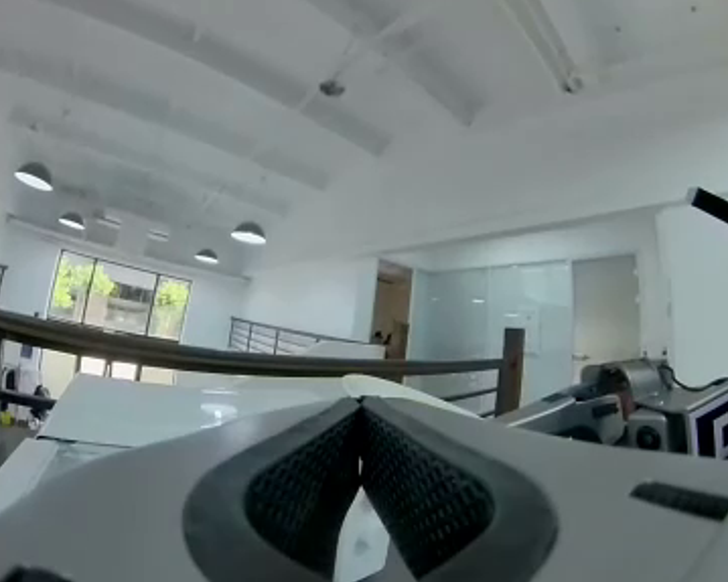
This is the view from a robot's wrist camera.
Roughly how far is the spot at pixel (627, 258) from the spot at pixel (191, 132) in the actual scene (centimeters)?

661.5 cm

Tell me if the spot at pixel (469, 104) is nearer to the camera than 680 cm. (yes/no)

yes

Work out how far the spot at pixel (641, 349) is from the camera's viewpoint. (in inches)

127.7 in

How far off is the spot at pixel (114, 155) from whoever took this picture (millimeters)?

4117 mm

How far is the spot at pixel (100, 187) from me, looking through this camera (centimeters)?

512.2 cm

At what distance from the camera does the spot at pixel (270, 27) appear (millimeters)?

2325 mm

